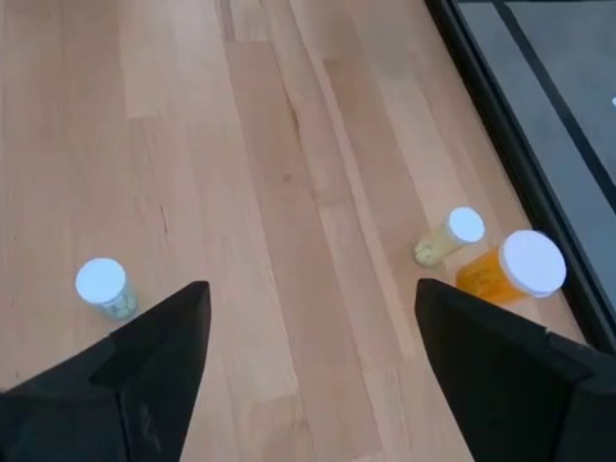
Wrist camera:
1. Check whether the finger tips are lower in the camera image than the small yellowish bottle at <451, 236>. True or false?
True.
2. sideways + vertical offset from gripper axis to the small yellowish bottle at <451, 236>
Right by 10.9 cm, down by 5.2 cm.
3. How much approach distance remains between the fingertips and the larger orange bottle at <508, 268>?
15.6 cm.
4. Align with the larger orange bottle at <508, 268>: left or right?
Right.
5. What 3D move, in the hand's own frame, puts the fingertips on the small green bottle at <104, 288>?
Left by 11.1 cm, down by 5.6 cm, forward by 10.8 cm.
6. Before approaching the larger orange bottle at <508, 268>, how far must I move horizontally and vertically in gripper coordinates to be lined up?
Right by 14.2 cm, down by 6.7 cm.
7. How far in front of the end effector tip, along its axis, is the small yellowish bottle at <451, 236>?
17.8 cm.
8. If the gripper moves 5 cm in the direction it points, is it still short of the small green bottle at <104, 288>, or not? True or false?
True.
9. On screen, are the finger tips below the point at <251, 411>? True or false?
False.
